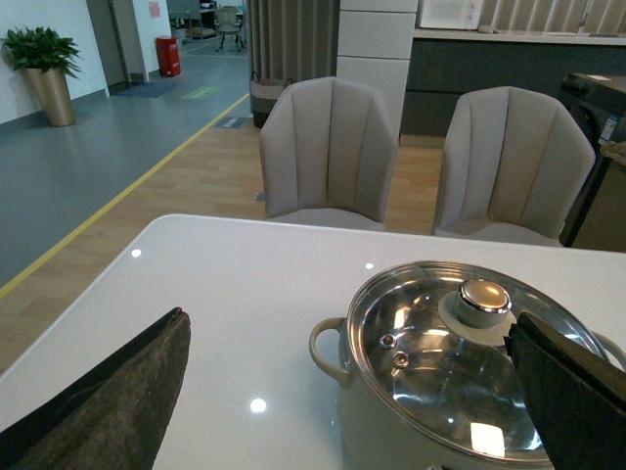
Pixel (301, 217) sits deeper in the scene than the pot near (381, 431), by 1167 mm.
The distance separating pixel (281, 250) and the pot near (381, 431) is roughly 477 mm.
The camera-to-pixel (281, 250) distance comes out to 767 mm.
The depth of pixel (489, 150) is 1372 mm.
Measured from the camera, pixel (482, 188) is 1438 mm away.
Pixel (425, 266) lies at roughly 474 mm from the camera.
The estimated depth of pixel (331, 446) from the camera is 428 mm.
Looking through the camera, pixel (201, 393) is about 483 mm away.
